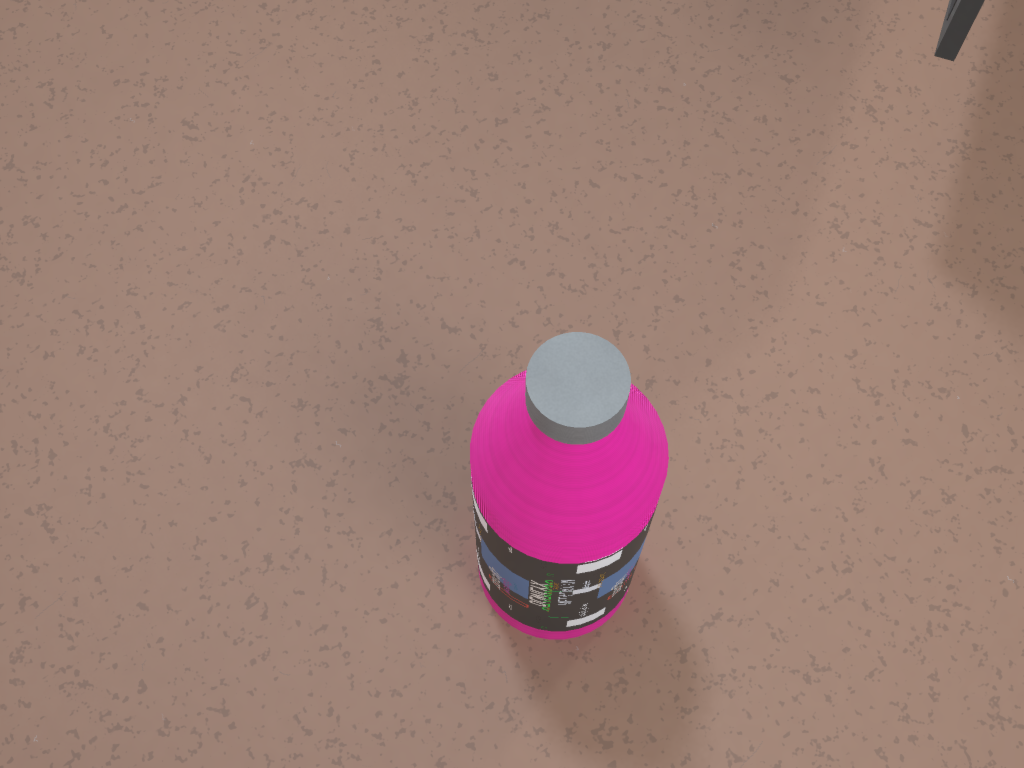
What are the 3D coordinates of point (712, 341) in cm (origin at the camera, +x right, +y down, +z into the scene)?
(9.2, -1.9, 56.3)

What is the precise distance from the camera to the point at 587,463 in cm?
36.7

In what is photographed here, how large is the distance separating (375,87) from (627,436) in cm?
31.7

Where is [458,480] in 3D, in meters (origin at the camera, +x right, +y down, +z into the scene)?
(-0.023, 0.042, 0.535)

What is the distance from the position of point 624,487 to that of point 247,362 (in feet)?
0.785

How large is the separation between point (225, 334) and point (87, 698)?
16.9cm

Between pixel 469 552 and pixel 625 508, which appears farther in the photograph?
pixel 469 552

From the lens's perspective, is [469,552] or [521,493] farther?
[469,552]

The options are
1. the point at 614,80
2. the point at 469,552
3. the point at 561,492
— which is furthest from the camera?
the point at 614,80

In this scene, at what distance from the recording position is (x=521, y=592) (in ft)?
1.482

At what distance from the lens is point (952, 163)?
0.604 meters

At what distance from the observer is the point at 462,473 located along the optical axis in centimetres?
53.6

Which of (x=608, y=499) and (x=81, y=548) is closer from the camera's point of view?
(x=608, y=499)

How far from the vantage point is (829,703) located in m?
0.496

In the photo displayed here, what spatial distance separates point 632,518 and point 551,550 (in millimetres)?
28

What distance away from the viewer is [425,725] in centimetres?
49.2

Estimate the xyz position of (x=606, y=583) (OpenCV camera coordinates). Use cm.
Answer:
(3.4, 7.2, 44.2)

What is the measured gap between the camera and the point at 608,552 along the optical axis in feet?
1.321

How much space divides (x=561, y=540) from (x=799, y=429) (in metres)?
0.196

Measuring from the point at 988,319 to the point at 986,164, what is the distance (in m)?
0.087

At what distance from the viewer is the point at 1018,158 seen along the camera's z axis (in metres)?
0.605

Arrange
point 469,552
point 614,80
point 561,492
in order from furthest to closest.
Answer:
point 614,80, point 469,552, point 561,492

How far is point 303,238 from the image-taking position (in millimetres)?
585
